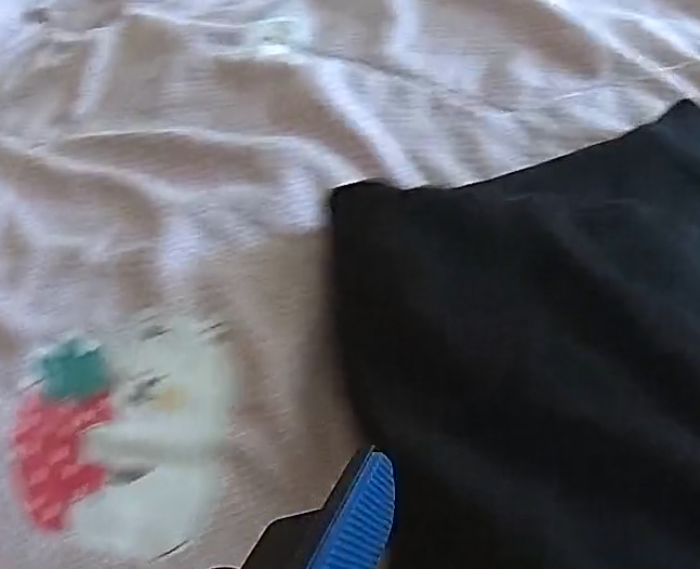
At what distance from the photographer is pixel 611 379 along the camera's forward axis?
171mm

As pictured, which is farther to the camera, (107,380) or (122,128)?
(122,128)

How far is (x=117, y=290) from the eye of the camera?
24.8 cm

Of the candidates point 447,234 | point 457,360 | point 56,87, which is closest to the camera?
point 457,360

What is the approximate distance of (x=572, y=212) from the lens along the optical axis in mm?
214

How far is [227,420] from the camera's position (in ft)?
0.678

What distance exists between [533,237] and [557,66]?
13.8cm

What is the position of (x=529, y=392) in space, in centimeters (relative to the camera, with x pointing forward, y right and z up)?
(17.4, 4.8, -2.9)

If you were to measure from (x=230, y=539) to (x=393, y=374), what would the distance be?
68 mm

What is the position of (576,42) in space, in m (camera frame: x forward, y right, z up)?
(0.303, 0.107, 0.122)

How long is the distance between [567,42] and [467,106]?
6.8 cm

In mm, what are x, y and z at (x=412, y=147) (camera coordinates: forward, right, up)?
(277, 25, 57)

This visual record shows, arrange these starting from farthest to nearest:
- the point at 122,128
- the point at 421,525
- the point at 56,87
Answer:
the point at 56,87 > the point at 122,128 > the point at 421,525

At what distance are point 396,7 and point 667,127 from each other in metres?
0.163

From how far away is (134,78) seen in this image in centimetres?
34.1

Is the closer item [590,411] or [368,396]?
[590,411]

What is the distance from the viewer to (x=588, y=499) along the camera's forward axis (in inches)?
6.04

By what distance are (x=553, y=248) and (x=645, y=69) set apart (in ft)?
0.504

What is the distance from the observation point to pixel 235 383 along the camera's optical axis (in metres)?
0.215

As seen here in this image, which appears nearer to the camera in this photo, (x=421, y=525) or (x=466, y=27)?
(x=421, y=525)

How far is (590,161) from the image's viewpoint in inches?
9.68

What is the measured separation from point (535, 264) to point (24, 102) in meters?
0.332

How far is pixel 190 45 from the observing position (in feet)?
1.121
